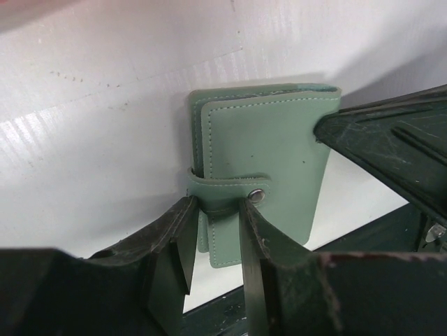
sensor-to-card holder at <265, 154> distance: 14 centimeters.
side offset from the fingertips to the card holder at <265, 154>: 3 centimeters to the right.
